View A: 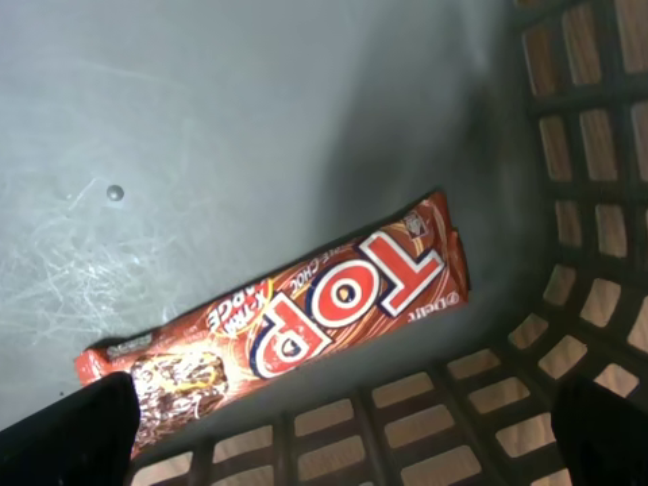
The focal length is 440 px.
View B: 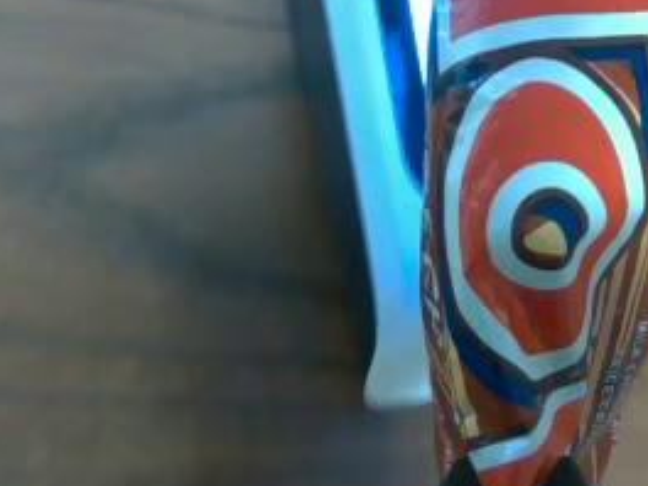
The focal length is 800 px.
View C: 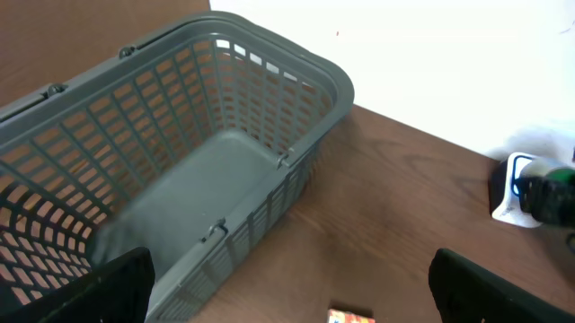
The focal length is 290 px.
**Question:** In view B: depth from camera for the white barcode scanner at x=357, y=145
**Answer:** Its depth is about 13.7cm.

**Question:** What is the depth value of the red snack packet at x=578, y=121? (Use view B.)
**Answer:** 6.9cm from the camera.

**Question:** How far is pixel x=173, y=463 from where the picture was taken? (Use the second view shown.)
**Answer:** Pixel x=173, y=463 sits about 18.4cm away.

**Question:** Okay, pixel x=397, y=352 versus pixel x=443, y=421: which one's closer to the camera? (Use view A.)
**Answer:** The nearer one is pixel x=443, y=421.

